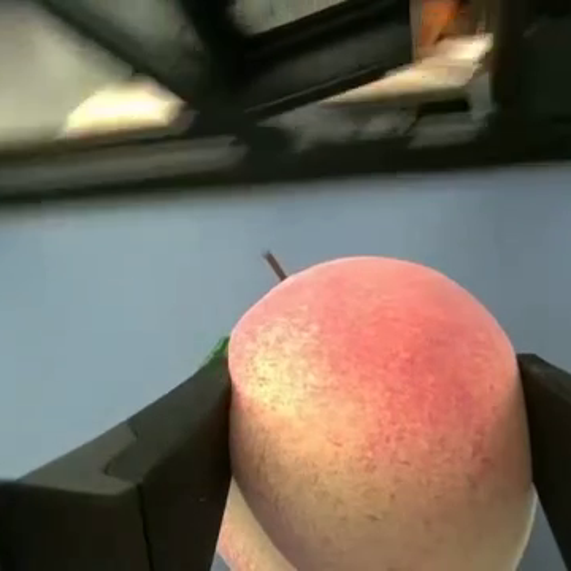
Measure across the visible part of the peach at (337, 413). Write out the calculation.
Physical size ~ 5.0 cm
Edges: (232, 413), (524, 413)
Apparent size = 524 - 232 = 292 px
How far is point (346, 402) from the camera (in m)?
0.08
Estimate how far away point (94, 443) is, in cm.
6.7
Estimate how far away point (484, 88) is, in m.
0.22
